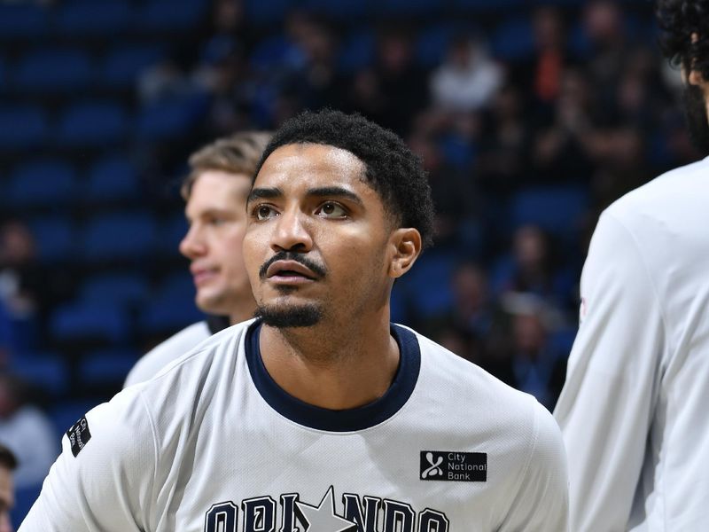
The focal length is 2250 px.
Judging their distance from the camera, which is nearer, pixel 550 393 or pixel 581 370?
pixel 581 370

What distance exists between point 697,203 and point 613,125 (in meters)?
11.8

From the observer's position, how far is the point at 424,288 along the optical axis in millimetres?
16641

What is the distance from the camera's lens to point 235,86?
20.1 meters

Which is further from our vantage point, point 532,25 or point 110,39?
point 110,39

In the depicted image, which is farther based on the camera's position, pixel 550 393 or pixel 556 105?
pixel 556 105

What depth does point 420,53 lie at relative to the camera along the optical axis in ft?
65.7

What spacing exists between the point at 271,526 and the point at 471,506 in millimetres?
477

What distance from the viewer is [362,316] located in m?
4.91

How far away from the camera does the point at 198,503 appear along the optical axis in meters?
4.68

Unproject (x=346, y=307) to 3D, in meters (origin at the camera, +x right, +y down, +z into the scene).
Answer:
(-0.02, 0.09, 4.81)

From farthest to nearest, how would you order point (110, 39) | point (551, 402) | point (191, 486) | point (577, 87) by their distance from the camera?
1. point (110, 39)
2. point (577, 87)
3. point (551, 402)
4. point (191, 486)

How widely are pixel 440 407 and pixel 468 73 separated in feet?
45.8

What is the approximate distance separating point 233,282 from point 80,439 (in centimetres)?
304

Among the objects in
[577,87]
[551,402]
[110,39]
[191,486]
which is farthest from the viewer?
[110,39]

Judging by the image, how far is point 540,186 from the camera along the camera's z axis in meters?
17.0

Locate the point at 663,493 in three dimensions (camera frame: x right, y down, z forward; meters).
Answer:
(0.63, 0.46, 4.57)

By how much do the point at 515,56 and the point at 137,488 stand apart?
48.6 ft

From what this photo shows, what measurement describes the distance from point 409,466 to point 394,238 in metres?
0.54

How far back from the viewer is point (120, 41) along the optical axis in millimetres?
22969

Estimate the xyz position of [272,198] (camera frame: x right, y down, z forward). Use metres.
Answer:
(-0.18, -0.15, 4.86)

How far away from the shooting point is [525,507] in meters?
4.95

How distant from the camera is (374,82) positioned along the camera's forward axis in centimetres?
1787
